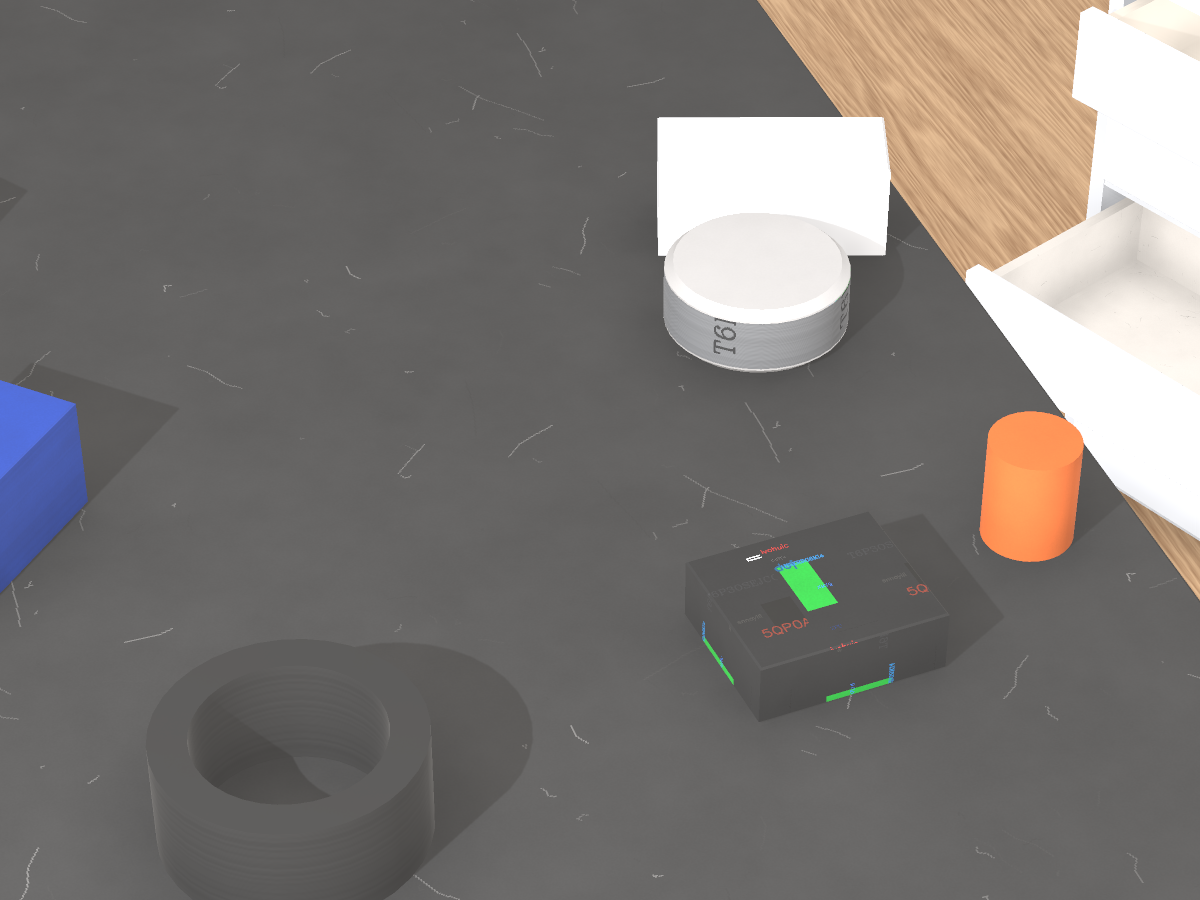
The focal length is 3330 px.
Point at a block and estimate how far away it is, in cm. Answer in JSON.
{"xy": [776, 175], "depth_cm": 154.6}
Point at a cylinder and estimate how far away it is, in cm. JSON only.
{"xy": [1031, 486], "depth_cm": 137.5}
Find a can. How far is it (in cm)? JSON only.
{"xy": [756, 292], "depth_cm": 149.2}
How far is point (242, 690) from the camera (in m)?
1.277
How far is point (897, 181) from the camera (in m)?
2.801
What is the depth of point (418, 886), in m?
1.252
